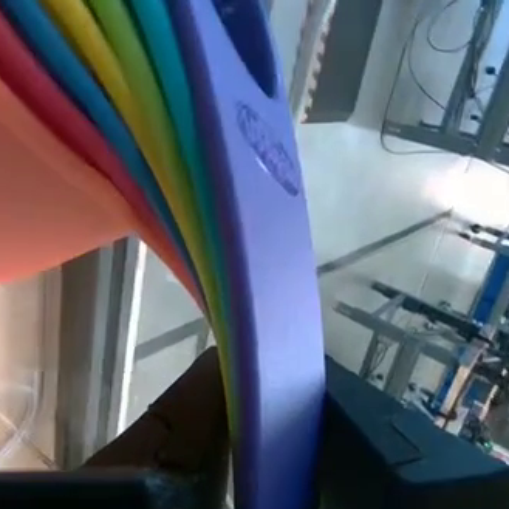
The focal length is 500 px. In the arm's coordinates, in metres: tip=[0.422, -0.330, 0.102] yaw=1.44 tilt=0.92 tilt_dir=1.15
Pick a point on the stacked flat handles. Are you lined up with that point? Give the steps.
Stacked flat handles: pixel (259, 386)
Going straight down, the gripper lands at: (1, 224)
Gap right in the image ≈ -0.029 m, ignoring height (the point only appears right of the landing spot because of the viewpoint)
Gap up in the image ≈ 0.026 m, ignoring height (the point only appears below the landing spot because of the viewpoint)
Image right, in the arm's axes = (cos(yaw), sin(yaw)) = (cos(1.44), sin(1.44)) = (0.130, 0.991)
Image up, in the arm's axes = (-sin(yaw), cos(yaw)) = (-0.991, 0.130)
Move = gap right × image right + gap up × image up = -0.029 × (0.130, 0.991) + 0.026 × (-0.991, 0.130) = (-0.030, -0.025) m
New position = tip + move = (0.422, -0.330) + (-0.030, -0.025) = (0.392, -0.355) m
Distance to move = √((-0.030)² + (-0.025)²) = 0.039 m
Lined up (within 0.02 m)? 0.039 ≥ 0.02, so no
